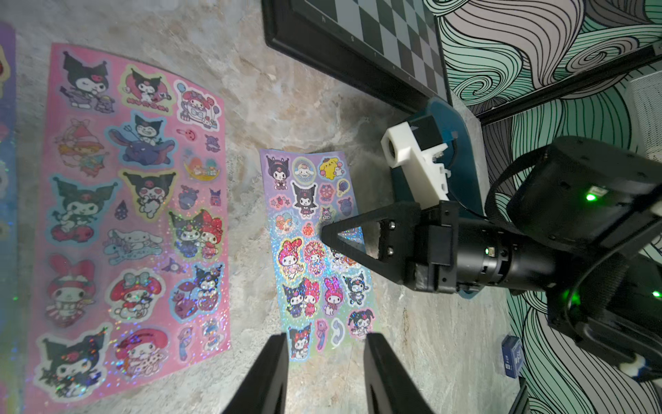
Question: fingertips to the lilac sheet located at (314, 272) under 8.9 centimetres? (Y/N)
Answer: N

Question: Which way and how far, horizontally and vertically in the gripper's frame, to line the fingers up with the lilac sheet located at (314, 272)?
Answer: left 1.1 centimetres, down 5.6 centimetres

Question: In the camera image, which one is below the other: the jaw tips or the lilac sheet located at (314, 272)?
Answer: the jaw tips

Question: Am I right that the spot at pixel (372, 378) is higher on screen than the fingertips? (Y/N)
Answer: N

